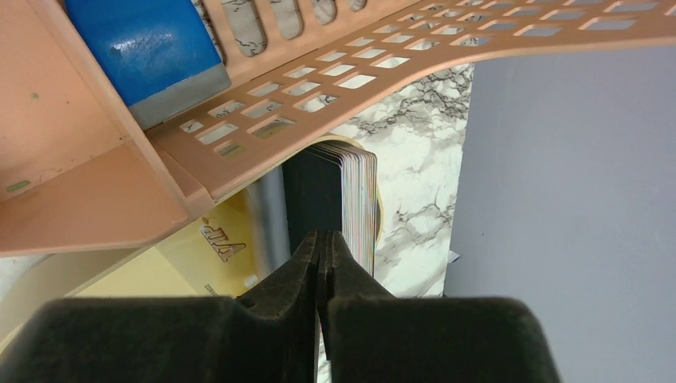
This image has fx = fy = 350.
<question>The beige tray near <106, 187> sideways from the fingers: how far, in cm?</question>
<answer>Left by 7.6 cm.</answer>
